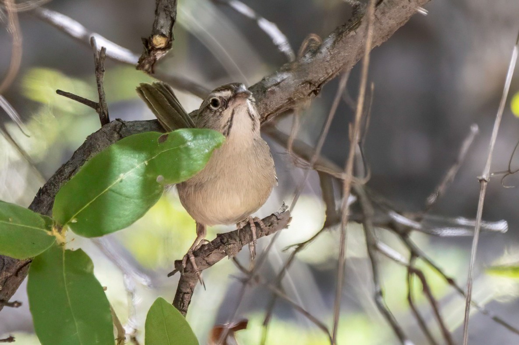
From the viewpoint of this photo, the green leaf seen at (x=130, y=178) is twenty-seven centimetres away.
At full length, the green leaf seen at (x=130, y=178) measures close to eight centimetres.
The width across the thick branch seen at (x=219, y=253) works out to one centimetre.
